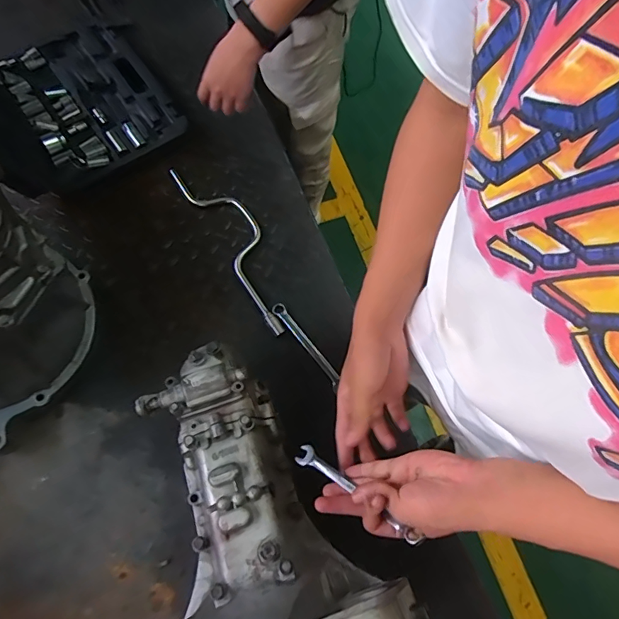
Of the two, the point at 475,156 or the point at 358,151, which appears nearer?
the point at 475,156

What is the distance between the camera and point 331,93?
1.052 meters

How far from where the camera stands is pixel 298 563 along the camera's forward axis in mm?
484

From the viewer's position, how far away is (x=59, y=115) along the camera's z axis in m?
0.872

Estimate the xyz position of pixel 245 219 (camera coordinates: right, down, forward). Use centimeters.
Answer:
(-12.0, -16.8, 85.5)

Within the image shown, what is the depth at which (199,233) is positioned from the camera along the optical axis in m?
0.842

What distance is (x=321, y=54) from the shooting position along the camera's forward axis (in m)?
0.929

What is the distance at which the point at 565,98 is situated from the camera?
0.226 m

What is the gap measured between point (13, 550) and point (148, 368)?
0.310m

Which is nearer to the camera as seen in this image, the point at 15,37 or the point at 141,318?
the point at 141,318

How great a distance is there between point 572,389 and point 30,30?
4.143 feet

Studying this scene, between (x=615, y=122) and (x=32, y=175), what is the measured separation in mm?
869

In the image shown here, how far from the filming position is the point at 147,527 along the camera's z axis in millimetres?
666

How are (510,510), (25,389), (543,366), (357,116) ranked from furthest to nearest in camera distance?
1. (357,116)
2. (25,389)
3. (510,510)
4. (543,366)

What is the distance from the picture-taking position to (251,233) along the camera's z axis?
0.850 m

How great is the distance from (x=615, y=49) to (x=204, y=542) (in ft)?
1.860

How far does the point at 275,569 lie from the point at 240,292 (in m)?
0.465

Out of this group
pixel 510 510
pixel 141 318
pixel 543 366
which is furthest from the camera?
pixel 141 318

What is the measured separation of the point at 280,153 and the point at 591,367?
74.4cm

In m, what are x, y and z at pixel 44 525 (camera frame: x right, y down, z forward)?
(-0.386, 0.315, 0.663)

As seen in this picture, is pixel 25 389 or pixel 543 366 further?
pixel 25 389

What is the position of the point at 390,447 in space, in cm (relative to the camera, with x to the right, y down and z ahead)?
(9.8, 16.6, 54.9)

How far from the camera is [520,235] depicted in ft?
0.961
